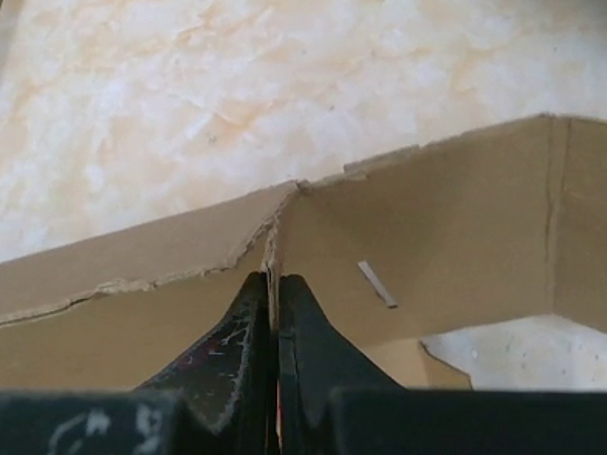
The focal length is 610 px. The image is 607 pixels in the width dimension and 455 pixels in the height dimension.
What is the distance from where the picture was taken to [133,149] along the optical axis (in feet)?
1.446

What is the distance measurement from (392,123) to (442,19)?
80 mm

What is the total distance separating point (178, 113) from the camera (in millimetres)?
439

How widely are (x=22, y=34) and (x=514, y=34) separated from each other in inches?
15.86

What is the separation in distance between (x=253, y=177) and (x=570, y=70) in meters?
0.207

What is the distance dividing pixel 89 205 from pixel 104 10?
0.174m

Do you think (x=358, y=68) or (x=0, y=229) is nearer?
(x=358, y=68)

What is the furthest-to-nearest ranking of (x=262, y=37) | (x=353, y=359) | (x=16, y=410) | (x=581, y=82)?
(x=262, y=37) → (x=581, y=82) → (x=353, y=359) → (x=16, y=410)

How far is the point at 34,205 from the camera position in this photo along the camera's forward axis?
453 millimetres

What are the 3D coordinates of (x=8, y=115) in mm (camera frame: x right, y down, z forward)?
(-244, -93, 490)

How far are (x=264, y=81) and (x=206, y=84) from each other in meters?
0.045

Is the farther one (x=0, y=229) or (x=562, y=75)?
(x=0, y=229)

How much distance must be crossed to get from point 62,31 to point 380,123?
11.52 inches

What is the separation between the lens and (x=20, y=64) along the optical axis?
0.504 meters

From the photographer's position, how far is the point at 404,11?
16.11 inches

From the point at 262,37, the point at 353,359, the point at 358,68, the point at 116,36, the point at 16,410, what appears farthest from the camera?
the point at 116,36

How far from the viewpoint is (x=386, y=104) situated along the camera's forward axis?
1.287 ft

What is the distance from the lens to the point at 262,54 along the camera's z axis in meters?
0.433

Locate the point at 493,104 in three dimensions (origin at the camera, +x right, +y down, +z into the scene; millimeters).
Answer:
(116, -75, 372)

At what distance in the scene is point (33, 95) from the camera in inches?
19.24

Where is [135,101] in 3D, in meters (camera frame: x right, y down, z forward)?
(-0.127, -0.096, 0.454)

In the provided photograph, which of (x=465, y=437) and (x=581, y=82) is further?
(x=581, y=82)

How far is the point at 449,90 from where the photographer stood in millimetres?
382
